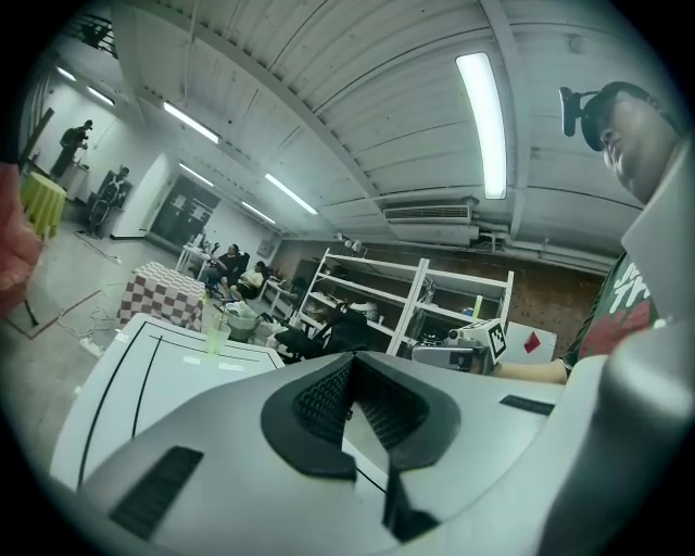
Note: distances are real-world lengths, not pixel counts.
How far off is the spot at pixel <438, 185> from the spot at pixel <345, 267>? Answer: Around 231 cm.
How far off is the spot at pixel <416, 301> from the spot at pixel <312, 151>? Answer: Around 261 cm.
How far off is the spot at pixel <297, 310> from the spot at pixel <231, 156>? Answer: Around 377 cm.
Looking at this photo, is the spot at pixel <312, 151> or the spot at pixel <297, 310> farther from where the picture was taken? Answer: The spot at pixel <297, 310>.
How far away does the spot at pixel <231, 156> sit from the point where this was shot? Answer: Around 248 cm.
What depth does the camera see the spot at pixel <345, 267> at? Answer: Around 350 cm.
Check whether the distance from the camera to the spot at pixel <416, 301> is below 400 cm. Answer: Yep.
